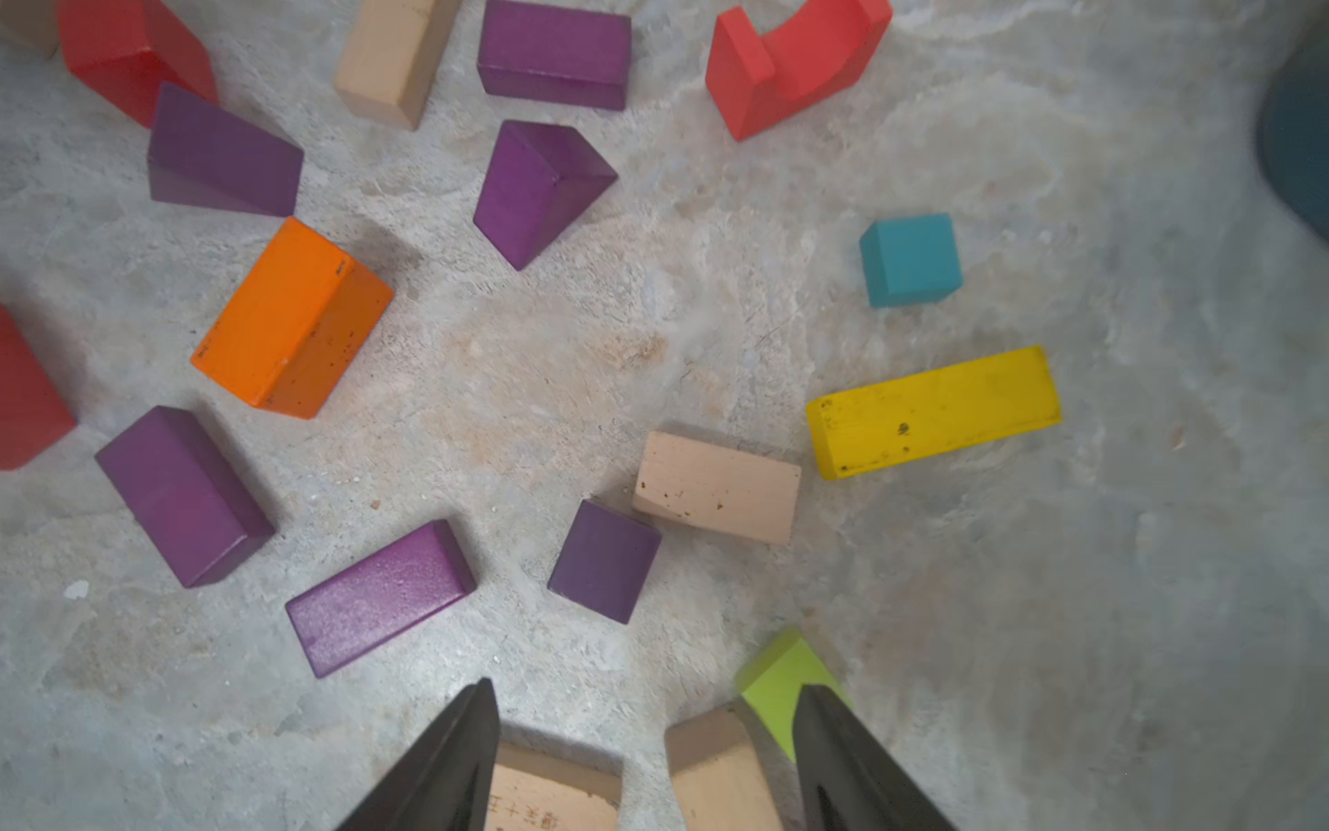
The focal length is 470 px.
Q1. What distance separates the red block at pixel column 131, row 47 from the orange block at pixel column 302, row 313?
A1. ~11 centimetres.

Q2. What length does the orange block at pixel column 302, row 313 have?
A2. ~6 centimetres.

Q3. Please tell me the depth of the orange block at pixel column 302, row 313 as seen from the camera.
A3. ~16 centimetres.

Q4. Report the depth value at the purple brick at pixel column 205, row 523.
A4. ~17 centimetres.

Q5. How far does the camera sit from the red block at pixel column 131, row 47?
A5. ~17 centimetres.

